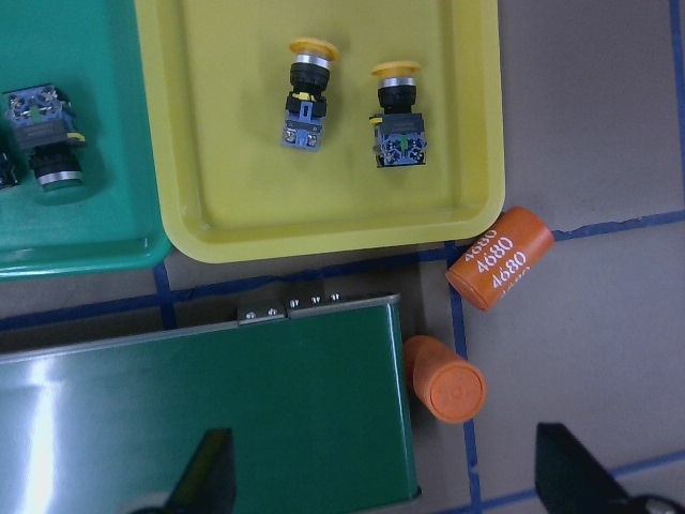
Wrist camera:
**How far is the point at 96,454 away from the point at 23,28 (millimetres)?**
Approximately 301 millimetres

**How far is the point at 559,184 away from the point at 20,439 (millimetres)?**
Approximately 452 millimetres

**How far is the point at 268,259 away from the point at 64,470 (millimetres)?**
Approximately 199 millimetres

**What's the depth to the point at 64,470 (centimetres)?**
Approximately 32.3 centimetres

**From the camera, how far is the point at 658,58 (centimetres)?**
Approximately 44.1 centimetres

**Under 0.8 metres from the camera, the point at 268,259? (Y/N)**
Y

